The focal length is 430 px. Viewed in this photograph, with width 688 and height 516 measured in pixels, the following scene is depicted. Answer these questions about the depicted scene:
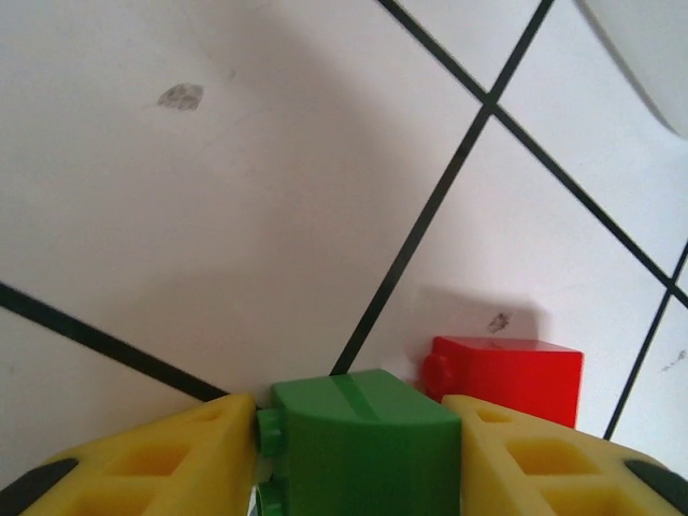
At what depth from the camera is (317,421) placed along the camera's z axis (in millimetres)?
77

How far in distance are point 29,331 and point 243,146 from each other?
0.179 feet

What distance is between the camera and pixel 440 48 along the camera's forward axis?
11.0 centimetres

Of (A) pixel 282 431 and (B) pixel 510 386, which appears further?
(B) pixel 510 386

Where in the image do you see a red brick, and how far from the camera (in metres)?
(505, 376), 0.103 metres

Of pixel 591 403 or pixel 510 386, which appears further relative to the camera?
pixel 591 403

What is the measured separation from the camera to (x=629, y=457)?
0.065 metres

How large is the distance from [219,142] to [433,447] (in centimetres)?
7.3

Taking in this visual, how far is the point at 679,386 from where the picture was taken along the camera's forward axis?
15.5cm

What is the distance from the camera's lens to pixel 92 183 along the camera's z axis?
0.266ft

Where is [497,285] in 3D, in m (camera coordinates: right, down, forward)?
(0.044, 0.007, 0.120)

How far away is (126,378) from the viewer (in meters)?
0.085

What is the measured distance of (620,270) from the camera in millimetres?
140

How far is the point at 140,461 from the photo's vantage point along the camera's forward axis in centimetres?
7.1

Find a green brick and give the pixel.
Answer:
(366, 441)

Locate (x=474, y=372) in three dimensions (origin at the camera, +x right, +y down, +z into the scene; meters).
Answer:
(0.031, 0.026, 0.100)

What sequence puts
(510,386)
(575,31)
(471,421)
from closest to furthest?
(471,421) → (510,386) → (575,31)

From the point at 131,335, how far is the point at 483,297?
0.289ft

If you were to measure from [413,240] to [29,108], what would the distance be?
0.085 meters
